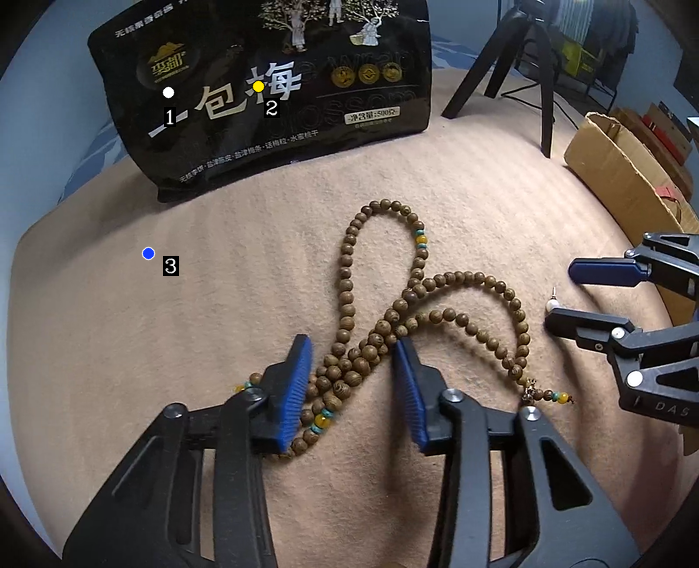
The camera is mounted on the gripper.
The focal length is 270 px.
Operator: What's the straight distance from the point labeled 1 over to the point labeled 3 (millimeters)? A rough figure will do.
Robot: 109 millimetres
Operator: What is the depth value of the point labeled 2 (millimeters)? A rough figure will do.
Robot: 140 millimetres
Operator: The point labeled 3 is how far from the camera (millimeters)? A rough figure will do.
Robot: 145 millimetres
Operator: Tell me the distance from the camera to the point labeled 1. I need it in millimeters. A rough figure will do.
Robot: 112 millimetres
